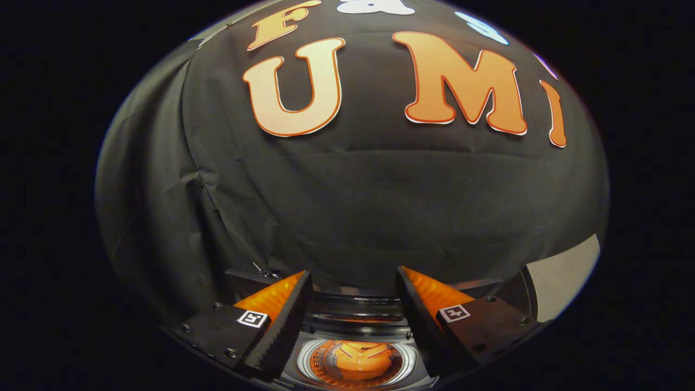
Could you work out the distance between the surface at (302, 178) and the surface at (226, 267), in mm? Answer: 620 mm
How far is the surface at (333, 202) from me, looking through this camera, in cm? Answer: 55.7 cm
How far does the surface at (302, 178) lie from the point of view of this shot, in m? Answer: 0.529 m
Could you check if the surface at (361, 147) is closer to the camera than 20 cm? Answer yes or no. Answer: no
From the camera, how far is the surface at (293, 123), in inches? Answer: 16.4 in
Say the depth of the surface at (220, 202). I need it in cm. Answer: 52.5 cm
